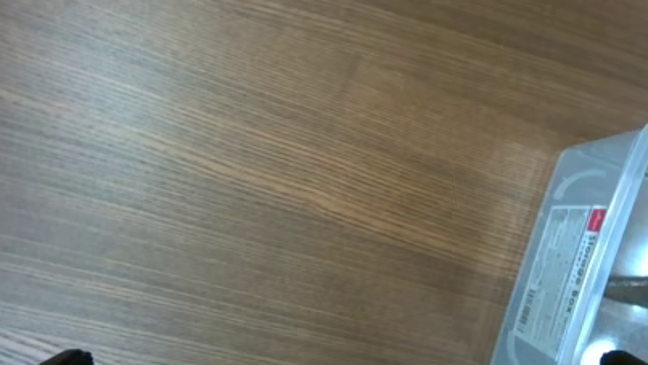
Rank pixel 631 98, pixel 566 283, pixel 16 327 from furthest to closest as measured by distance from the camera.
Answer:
pixel 631 98, pixel 16 327, pixel 566 283

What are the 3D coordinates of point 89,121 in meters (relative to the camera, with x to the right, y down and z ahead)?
(-0.137, -0.036, 0.313)

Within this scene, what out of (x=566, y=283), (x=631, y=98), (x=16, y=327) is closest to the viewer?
(x=566, y=283)

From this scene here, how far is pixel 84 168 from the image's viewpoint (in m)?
0.313

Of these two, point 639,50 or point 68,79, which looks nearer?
point 68,79

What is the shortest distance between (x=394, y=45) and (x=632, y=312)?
23.9 cm

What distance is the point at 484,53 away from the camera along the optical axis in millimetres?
332

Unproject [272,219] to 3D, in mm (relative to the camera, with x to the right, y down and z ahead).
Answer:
(-31, 23, 321)

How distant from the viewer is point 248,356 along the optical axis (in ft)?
1.048

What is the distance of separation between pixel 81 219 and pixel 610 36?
1.165ft

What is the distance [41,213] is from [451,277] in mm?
250

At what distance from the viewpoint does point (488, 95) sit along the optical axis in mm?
332

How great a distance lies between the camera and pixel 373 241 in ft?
1.069

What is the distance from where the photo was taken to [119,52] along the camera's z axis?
0.315 m

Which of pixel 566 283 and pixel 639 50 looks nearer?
pixel 566 283

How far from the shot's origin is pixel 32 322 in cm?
31.0

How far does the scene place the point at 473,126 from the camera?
0.331 m

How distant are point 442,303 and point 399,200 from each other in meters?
0.072

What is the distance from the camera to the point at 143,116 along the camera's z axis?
1.035 feet

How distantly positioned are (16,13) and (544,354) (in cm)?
34.7

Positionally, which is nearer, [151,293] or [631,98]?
[151,293]

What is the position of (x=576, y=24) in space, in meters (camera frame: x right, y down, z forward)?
(0.167, -0.104, 0.337)

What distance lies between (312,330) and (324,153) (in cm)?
11.0
